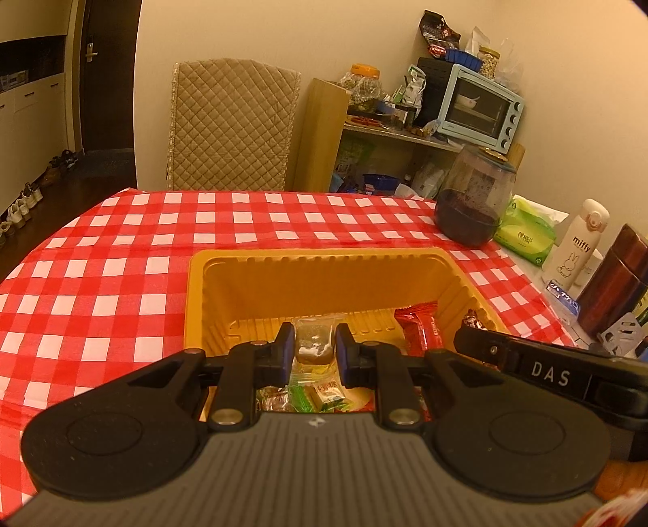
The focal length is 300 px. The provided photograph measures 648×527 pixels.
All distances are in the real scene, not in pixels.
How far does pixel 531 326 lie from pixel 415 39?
50.38 inches

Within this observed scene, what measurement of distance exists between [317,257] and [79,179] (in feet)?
8.471

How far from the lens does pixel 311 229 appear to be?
0.434 m

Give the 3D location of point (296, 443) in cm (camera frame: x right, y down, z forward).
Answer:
(-0.4, 3.7, 5.2)

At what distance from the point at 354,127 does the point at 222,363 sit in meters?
0.900

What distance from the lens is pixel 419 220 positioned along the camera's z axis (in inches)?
20.68

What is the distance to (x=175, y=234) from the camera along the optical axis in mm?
367

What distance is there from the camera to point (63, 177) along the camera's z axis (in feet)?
6.054

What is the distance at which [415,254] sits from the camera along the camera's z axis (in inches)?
12.35

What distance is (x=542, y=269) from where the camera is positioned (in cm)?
49.2

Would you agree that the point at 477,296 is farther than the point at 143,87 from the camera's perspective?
No

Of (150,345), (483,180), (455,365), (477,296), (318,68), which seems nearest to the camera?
(455,365)

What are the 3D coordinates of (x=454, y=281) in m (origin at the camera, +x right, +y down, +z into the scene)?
(0.148, 0.027, 0.299)

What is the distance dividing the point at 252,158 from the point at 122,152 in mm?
2194

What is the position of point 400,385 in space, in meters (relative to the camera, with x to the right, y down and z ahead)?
(0.022, 0.034, 0.073)

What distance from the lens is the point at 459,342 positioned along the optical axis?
17.7 cm

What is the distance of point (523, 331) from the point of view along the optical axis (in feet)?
1.082

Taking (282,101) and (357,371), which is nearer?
(357,371)

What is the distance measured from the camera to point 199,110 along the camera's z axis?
2.777 ft

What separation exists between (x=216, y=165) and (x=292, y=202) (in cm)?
61.7

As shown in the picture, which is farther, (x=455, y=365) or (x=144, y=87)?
(x=144, y=87)

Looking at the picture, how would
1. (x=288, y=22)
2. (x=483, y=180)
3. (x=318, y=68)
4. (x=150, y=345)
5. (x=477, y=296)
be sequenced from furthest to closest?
(x=318, y=68) > (x=288, y=22) > (x=483, y=180) > (x=477, y=296) > (x=150, y=345)

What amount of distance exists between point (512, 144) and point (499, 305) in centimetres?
114.8
